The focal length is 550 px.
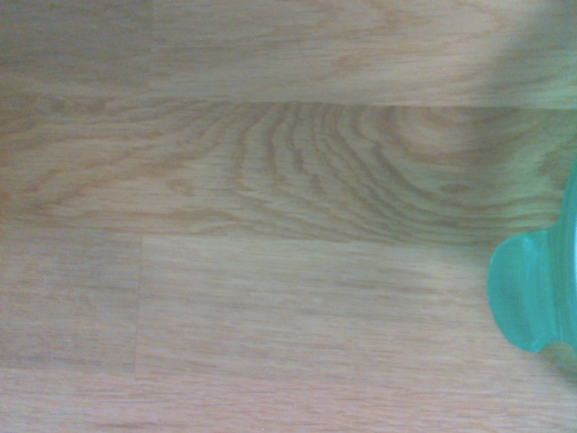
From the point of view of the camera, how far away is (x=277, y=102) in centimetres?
20.0

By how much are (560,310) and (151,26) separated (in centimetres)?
17.0

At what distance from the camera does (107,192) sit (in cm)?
20.1

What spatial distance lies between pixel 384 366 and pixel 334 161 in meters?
0.075

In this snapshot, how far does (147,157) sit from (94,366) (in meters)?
0.078

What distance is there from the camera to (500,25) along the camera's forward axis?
0.198 meters

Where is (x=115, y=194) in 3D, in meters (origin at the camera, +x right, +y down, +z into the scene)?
(-0.064, -0.006, 0.201)

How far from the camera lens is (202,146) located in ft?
0.658

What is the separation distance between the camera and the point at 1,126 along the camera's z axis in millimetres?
205

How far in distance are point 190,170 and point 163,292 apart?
0.149 ft

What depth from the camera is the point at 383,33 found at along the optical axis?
0.200m

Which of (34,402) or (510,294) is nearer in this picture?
(510,294)

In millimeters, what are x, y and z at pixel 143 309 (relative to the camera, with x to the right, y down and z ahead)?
(-53, 35, 198)

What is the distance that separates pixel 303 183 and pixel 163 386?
3.46 inches

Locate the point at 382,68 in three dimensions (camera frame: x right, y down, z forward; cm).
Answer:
(3.4, -5.2, 19.9)

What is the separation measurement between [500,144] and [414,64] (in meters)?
0.042

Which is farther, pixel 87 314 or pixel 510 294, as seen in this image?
pixel 87 314

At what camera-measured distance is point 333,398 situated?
19.3 cm

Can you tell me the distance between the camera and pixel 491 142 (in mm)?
196

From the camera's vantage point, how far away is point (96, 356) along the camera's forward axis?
7.78 inches
